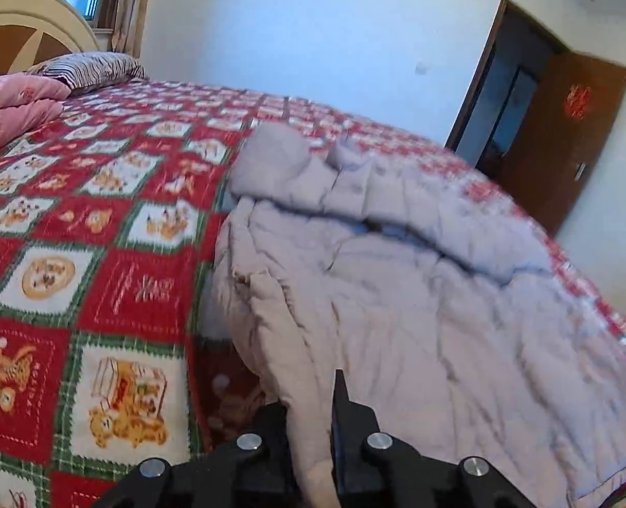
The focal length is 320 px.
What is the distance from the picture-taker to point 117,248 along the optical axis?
0.779ft

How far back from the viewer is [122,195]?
30.9 cm

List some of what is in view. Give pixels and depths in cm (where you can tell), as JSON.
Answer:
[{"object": "grey padded coat", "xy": [409, 293]}, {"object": "red checked bedspread", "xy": [65, 262], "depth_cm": 20.9}]

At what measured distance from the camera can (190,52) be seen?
5.399 ft

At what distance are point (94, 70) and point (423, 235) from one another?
4.643 feet

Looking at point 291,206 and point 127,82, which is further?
point 127,82

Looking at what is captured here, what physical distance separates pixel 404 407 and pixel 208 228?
22.7 centimetres

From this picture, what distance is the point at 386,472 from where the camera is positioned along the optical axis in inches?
2.37

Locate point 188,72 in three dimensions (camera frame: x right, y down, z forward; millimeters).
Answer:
(-803, -1228, 1727)

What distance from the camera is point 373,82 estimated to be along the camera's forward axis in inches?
74.22

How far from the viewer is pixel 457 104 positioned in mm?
1991

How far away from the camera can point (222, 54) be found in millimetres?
1692

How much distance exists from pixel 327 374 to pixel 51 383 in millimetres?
168

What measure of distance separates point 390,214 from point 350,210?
3.7 centimetres

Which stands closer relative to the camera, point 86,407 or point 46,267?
point 86,407

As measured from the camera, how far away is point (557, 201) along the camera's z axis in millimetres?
1763

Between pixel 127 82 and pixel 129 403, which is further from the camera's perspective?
pixel 127 82

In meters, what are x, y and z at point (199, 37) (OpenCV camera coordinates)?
(-0.707, -1.426, 1.594)
